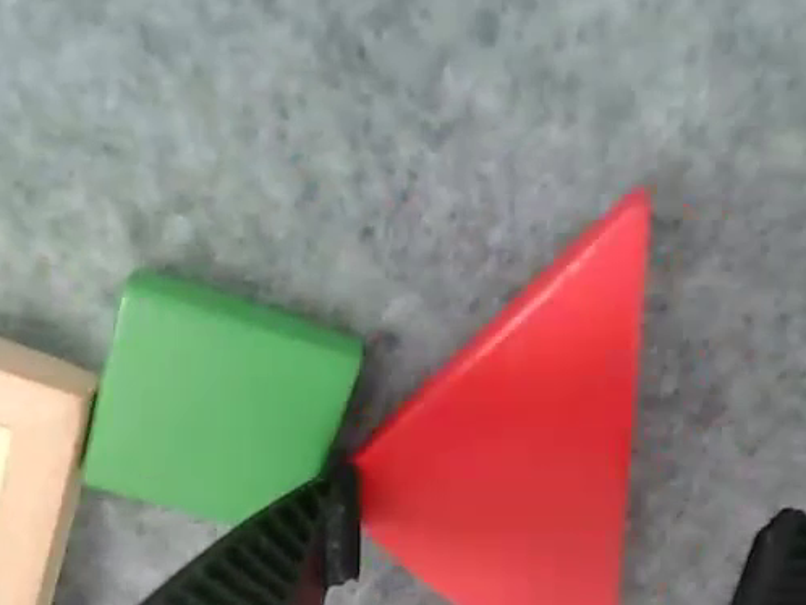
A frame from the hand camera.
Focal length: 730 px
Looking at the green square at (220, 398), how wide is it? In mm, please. 36 millimetres.
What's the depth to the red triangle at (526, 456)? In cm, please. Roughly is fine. 11 centimetres.
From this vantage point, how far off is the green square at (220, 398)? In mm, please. 111 millimetres.
